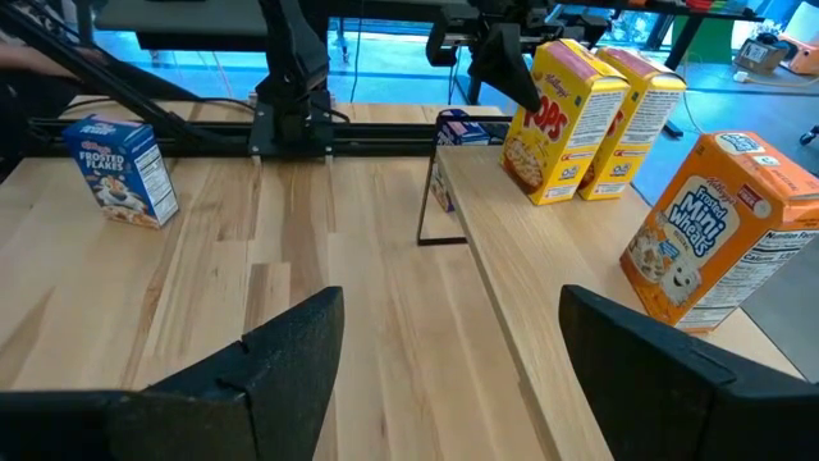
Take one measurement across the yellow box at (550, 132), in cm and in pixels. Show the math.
Real span ≈ 12.7 cm
Endpoints: (523, 188), (590, 54)
Span in the image = sqrt((590 - 523)^2 + (188 - 54)^2) = 150 px
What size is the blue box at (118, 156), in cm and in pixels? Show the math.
Real span ≈ 13.3 cm
Endpoints: (99, 117), (154, 227)
Span in the image = sqrt((154 - 99)^2 + (227 - 117)^2) = 123 px
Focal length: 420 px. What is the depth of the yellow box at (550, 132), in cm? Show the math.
Distance from the camera = focal length * real span / span in the image = 420 * 12.7 / 150 = 35.6 cm
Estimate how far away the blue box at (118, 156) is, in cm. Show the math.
Distance from the camera = focal length * real span / span in the image = 420 * 13.3 / 123 = 45.4 cm
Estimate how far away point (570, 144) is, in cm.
33.9
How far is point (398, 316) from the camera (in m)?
0.457
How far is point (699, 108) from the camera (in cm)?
320.4
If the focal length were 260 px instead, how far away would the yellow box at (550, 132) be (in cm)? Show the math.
Distance from the camera = focal length * real span / span in the image = 260 * 12.7 / 150 = 22.0 cm
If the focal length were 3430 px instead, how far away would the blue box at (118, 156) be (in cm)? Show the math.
Distance from the camera = focal length * real span / span in the image = 3430 * 13.3 / 123 = 370.9 cm
